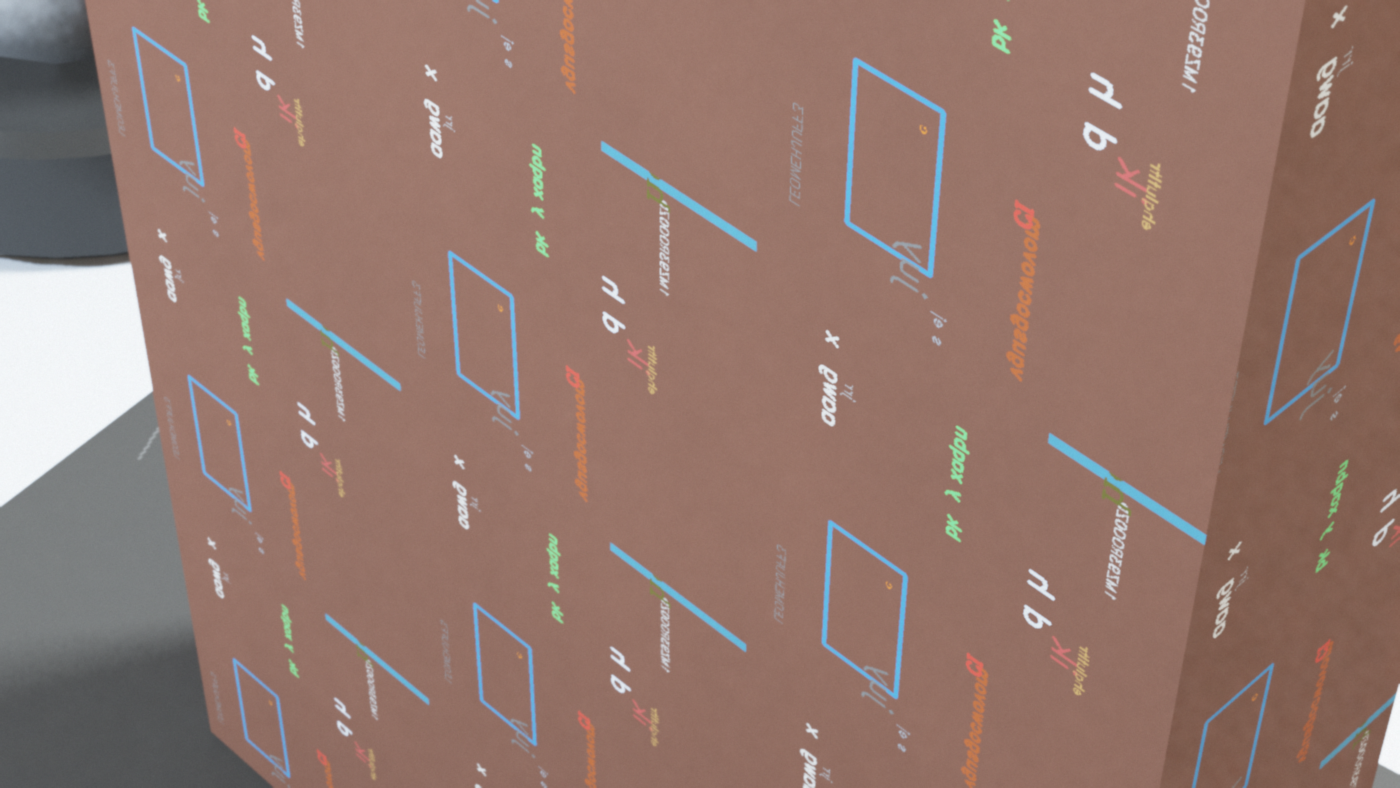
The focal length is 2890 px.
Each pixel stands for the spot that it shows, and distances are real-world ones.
Give me the direct distance from the point at (1067, 40) to the point at (1286, 463). No need to be exact. About 5cm
Does the point at (1384, 773) sit beyond the 90cm mark from the camera? Yes or no? No
depth of the point at (1286, 463)
No need to be exact. About 30cm
What depth does the camera see the point at (403, 543) at? No need to be exact. About 43cm
